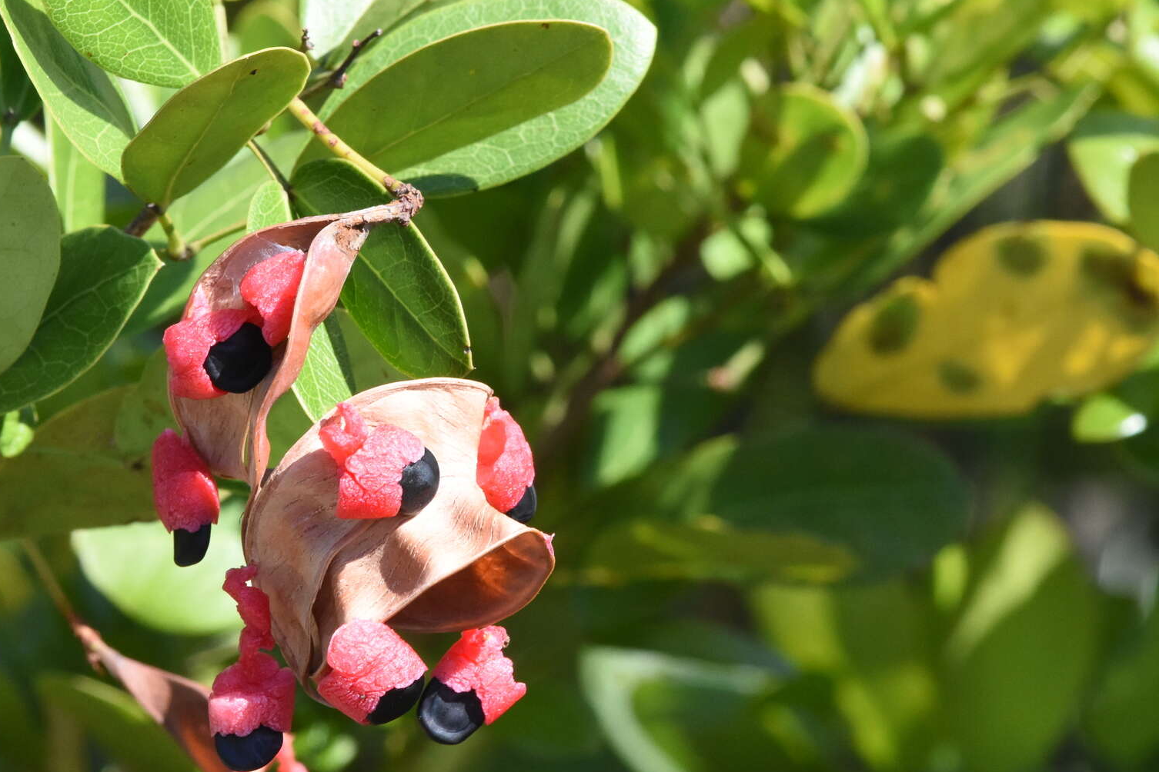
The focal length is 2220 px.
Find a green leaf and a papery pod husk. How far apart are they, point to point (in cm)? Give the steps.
Green leaf: at (540, 128), depth: about 23.8 cm
Papery pod husk: at (390, 551), depth: about 19.8 cm
Difference across the image: about 4.4 cm
Depth difference = 23.8 - 19.8 = 4.0 cm
Distance = sqrt(difference across the image^2 + depth difference^2) = sqrt(4.4^2 + 4.0^2) = 5.9 cm
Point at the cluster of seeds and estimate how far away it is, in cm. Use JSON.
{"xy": [360, 493], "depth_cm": 19.4}
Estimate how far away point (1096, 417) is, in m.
0.329
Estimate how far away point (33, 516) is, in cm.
25.2
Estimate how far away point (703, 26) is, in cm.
32.9
